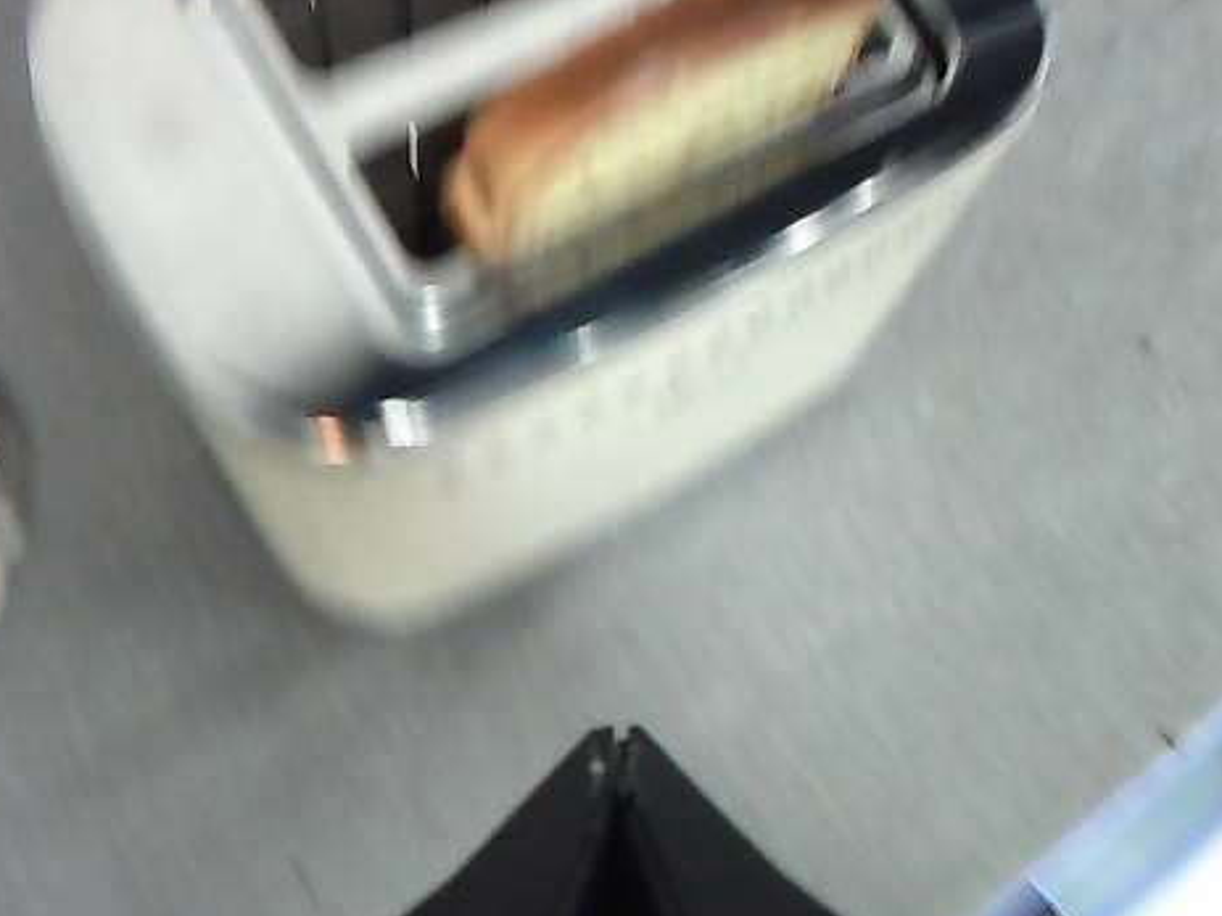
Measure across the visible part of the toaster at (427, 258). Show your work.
True size ≈ 23.2 cm
Endpoints: (96, 258), (925, 258)
Size in the image = 925 - 96 = 829 px
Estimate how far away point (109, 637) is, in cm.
41.9
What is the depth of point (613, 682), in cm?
43.5
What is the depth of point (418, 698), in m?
0.425
